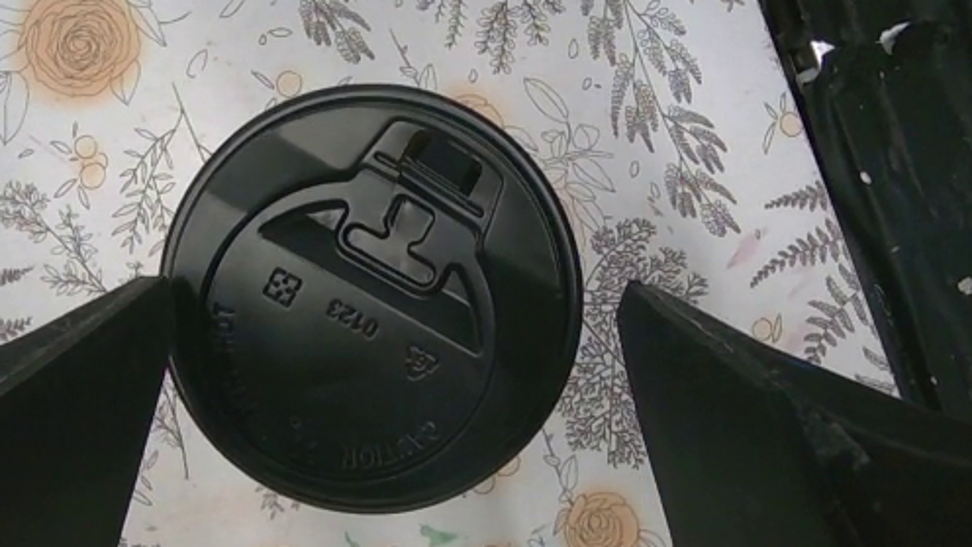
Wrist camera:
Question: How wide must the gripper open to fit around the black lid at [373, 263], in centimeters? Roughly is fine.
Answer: roughly 8 centimeters

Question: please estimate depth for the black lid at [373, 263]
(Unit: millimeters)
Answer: roughly 151 millimeters

